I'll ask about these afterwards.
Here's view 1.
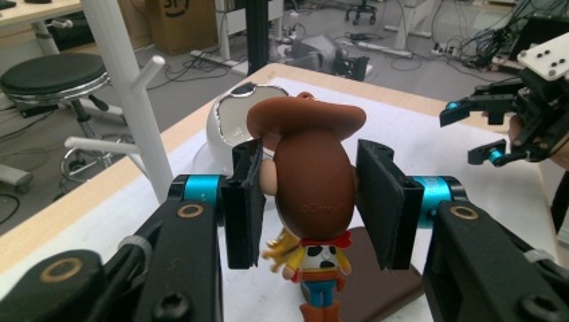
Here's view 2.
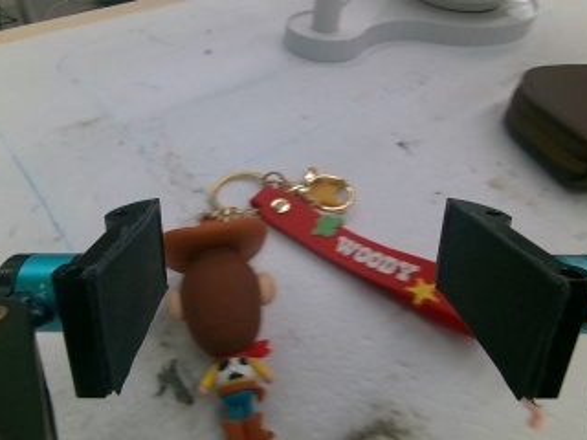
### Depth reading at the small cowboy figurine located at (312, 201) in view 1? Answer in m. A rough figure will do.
0.09 m

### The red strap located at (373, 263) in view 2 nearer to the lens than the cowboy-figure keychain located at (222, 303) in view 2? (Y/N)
N

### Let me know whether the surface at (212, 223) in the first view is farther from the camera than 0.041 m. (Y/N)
Y

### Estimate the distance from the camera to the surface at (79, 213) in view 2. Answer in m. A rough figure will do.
0.16 m

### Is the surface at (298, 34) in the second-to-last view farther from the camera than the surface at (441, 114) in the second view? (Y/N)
Y

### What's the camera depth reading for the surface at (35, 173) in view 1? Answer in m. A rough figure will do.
1.26 m

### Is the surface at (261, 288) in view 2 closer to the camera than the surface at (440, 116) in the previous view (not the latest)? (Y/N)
Y

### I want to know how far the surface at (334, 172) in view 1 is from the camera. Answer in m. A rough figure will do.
0.10 m

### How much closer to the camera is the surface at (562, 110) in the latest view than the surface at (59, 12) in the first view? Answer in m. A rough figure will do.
0.88 m

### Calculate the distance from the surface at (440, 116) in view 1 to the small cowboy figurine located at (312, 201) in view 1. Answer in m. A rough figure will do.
0.37 m

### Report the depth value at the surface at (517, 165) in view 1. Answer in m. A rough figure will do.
0.44 m

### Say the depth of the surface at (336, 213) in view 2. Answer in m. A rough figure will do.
0.18 m

